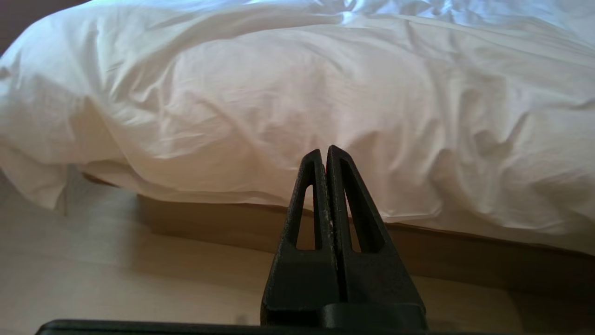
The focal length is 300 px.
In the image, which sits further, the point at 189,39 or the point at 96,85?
the point at 189,39

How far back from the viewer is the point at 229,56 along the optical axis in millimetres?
553

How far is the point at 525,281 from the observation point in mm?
873

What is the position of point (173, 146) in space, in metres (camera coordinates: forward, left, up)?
(0.522, 0.210, 0.042)

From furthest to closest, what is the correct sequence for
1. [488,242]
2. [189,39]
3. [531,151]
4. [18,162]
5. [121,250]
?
[121,250], [488,242], [18,162], [189,39], [531,151]

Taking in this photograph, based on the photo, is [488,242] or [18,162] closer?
[18,162]

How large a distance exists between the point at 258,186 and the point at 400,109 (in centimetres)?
29.0

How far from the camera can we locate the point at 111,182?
0.686m

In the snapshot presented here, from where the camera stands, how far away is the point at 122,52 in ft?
1.788

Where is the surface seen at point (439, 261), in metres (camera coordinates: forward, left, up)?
(0.862, -0.403, -0.253)

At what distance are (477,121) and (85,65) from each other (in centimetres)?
67.5

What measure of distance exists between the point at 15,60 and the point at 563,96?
3.188 feet

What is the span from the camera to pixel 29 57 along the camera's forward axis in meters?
0.561

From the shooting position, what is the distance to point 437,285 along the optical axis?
36.05 inches

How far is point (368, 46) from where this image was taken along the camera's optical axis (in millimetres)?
570

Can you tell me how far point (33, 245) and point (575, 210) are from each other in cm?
132.8

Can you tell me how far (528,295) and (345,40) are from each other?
3.013ft

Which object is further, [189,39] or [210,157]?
[189,39]

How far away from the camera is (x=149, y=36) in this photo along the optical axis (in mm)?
568

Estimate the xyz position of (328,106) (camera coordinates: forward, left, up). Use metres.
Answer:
(0.519, -0.054, 0.110)

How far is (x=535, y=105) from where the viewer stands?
0.509m

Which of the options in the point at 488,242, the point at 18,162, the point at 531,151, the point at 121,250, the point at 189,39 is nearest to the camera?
the point at 531,151

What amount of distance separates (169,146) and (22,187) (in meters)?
0.416
